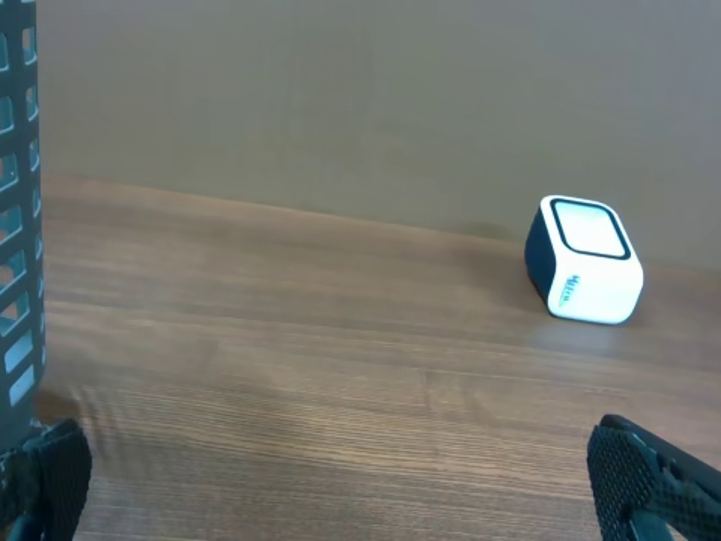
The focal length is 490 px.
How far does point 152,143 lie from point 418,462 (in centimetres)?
49.6

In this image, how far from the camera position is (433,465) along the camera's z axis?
0.313 metres

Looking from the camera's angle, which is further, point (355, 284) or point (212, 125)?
point (212, 125)

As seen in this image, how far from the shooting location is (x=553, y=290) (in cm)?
48.7

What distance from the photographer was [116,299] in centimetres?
40.6

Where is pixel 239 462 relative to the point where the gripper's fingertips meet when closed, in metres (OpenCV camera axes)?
(-0.068, 0.082, 0.195)

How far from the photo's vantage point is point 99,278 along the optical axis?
16.86 inches

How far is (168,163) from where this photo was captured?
608mm

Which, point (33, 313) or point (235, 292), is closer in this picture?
point (33, 313)

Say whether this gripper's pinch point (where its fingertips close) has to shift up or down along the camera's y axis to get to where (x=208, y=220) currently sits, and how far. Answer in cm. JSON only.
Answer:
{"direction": "up", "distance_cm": 9.3}

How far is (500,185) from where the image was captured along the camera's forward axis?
2.030ft

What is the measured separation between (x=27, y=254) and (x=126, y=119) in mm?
397

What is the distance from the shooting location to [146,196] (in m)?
0.594

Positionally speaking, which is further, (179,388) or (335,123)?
(335,123)

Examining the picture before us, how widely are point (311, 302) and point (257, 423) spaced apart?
15.3 centimetres

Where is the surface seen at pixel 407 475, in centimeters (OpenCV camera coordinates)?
(2.9, 12.7, 30.3)

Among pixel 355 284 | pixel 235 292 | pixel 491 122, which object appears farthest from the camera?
pixel 491 122

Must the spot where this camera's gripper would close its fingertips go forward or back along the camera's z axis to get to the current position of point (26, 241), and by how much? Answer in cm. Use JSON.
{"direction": "forward", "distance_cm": 14.3}

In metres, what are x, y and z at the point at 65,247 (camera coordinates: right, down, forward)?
(-0.290, -0.023, 0.465)

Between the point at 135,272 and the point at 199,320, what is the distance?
0.097 m

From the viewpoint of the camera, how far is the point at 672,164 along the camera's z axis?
602 millimetres

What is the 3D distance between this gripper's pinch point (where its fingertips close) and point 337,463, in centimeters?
22.4

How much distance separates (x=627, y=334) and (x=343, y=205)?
353 millimetres

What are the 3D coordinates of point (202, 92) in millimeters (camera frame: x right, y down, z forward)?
(-186, -209, 564)

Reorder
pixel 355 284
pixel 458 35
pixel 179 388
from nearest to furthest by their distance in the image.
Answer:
pixel 179 388 < pixel 355 284 < pixel 458 35

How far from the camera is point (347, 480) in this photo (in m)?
0.292

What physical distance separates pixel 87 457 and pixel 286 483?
0.210m
